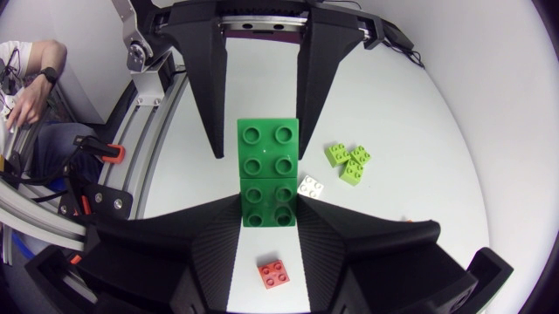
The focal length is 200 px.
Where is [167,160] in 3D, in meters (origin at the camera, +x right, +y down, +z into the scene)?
(-0.167, 0.021, 0.287)

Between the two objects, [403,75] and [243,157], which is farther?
[403,75]

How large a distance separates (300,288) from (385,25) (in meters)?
1.073

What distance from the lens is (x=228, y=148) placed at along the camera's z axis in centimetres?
31.4

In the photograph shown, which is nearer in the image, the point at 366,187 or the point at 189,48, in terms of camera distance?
the point at 189,48

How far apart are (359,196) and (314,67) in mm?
267

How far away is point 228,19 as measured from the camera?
10.2cm

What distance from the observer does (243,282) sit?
213mm

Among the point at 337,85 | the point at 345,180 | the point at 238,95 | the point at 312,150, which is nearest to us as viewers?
the point at 345,180

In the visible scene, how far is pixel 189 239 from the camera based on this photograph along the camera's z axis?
4.3 cm

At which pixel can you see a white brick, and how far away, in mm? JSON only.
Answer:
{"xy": [311, 185], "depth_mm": 279}

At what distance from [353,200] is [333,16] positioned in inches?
10.88

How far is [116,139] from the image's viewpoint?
0.249 m

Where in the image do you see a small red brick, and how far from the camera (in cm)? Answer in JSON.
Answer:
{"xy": [275, 274], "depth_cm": 20.8}

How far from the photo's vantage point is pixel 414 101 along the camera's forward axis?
48.3 centimetres

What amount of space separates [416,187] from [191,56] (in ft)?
1.415

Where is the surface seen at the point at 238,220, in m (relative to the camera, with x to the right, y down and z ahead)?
(-0.018, 0.039, 0.101)

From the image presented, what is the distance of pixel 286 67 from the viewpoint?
45.0 cm

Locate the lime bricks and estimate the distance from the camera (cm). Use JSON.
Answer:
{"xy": [347, 161], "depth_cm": 31.8}

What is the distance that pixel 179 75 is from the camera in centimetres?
34.0
